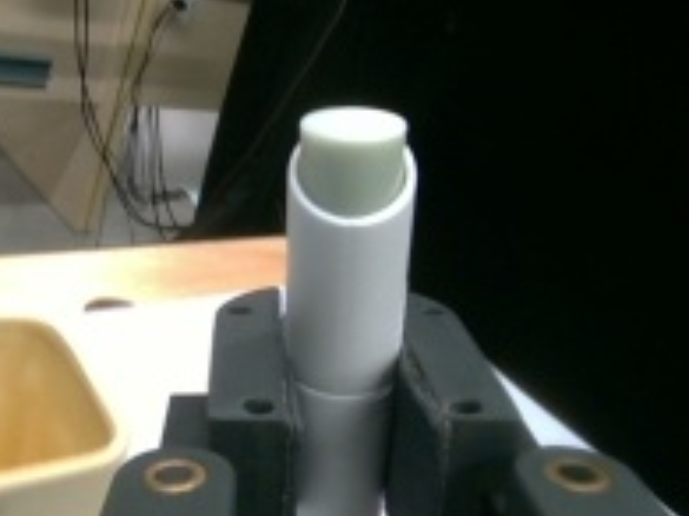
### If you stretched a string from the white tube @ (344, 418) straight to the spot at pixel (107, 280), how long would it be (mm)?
About 483 mm.

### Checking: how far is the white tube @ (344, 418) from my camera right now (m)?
I'd say 0.094 m.

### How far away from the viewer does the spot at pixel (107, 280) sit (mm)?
The spot at pixel (107, 280) sits about 545 mm away.

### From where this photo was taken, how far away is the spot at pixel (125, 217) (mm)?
Approximately 1900 mm.

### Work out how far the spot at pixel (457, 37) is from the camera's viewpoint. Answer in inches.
Somewhere near 61.6 in.

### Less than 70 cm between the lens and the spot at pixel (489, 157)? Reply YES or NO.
NO

